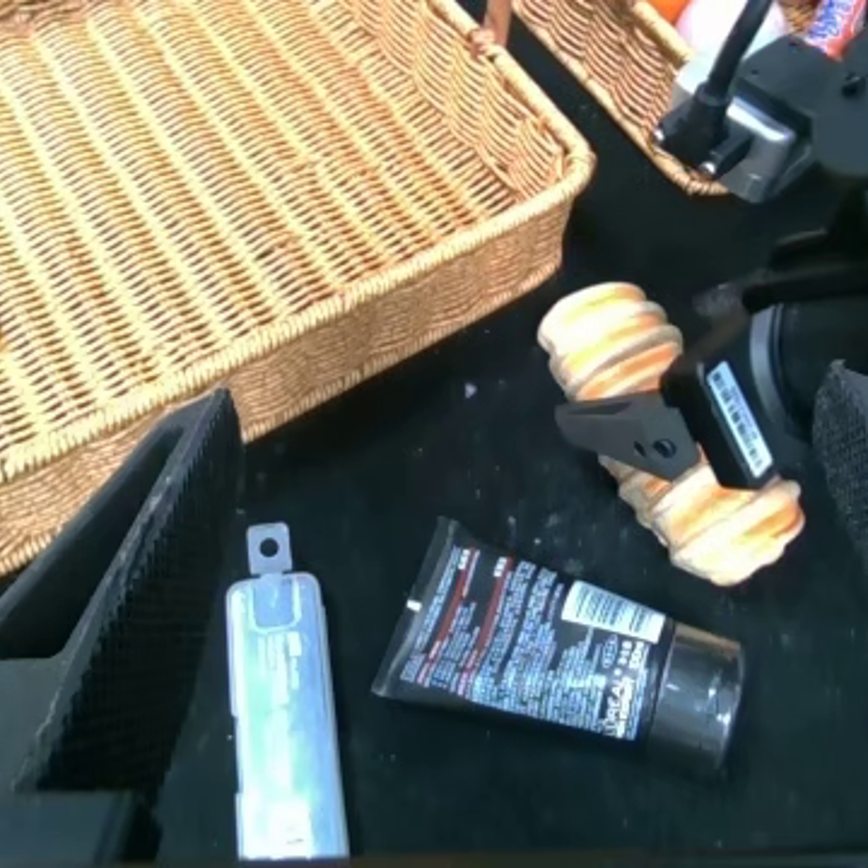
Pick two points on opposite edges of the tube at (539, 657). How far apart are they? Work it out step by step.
Physical span ~ 12.8 cm
Endpoints: (406, 604), (728, 733)
Span in pixels = sqrt((728 - 406)**2 + (733 - 604)**2) = 347 px
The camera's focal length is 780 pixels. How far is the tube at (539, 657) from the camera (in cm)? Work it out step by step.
Distance from the camera = focal length * physical span / span in pixels = 780 * 12.8 / 347 = 28.8 cm
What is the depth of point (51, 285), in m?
0.360
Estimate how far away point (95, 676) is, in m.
0.075
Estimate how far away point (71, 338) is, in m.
0.348
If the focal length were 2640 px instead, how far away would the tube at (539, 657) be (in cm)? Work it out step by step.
Distance from the camera = focal length * physical span / span in pixels = 2640 * 12.8 / 347 = 97.4 cm
